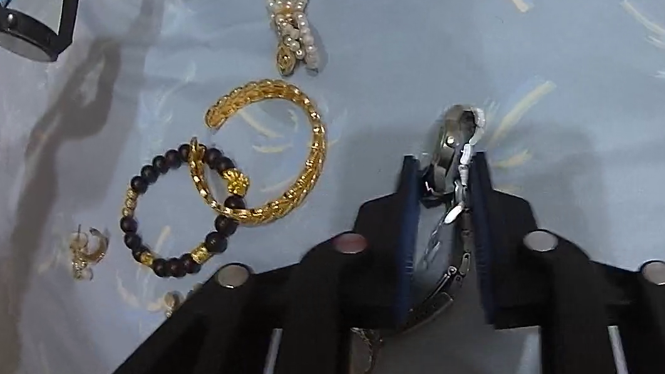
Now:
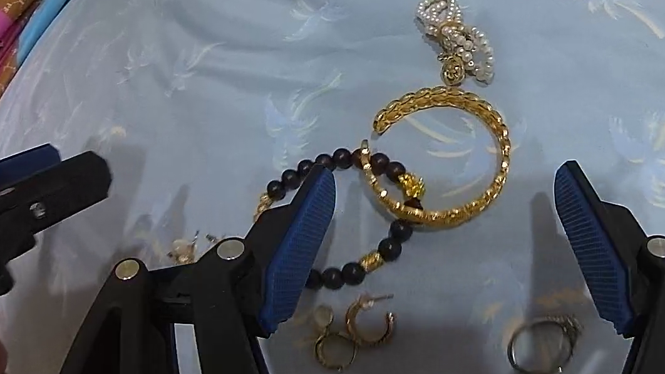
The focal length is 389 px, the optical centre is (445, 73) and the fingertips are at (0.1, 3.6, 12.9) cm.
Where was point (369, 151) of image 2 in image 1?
[201, 147]
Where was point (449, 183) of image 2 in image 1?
[267, 179]
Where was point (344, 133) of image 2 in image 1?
[190, 128]
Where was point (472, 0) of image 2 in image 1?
out of view
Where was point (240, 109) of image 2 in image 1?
[121, 107]
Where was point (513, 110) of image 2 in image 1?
[338, 101]
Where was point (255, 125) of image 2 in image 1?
[130, 122]
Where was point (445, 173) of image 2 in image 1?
[265, 168]
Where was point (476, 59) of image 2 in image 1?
[303, 47]
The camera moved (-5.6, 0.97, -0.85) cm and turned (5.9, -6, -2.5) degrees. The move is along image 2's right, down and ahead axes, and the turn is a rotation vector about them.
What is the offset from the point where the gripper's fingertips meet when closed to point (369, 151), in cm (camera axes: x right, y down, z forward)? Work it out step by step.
In image 1: (201, 147)
Lens distortion: too large to triangulate
Estimated depth ≈ 15.3 cm
Right of the camera ≈ -3.1 cm
Down from the camera ≈ 3.2 cm
From the fingertips = (right, down, depth) - fingertips = (-3.1, 3.2, 15.3) - (0.1, 3.6, 12.9) = (-3.2, -0.4, 2.4) cm
Between the fingers? no
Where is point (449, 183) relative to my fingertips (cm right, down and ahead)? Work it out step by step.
In image 1: (267, 179)
Lens distortion: too large to triangulate
Estimated depth ≈ 14.2 cm
Right of the camera = (x - centre x) * depth / focal length = (449 - 445) * 14.2 / 389 = 0.1 cm
Down from the camera = (y - centre y) * depth / focal length = (183 - 73) * 14.2 / 389 = 4.0 cm
From the fingertips = (right, down, depth) - fingertips = (0.1, 4.0, 14.2) - (0.1, 3.6, 12.9) = (0.0, 0.4, 1.3) cm
Between the fingers? maybe
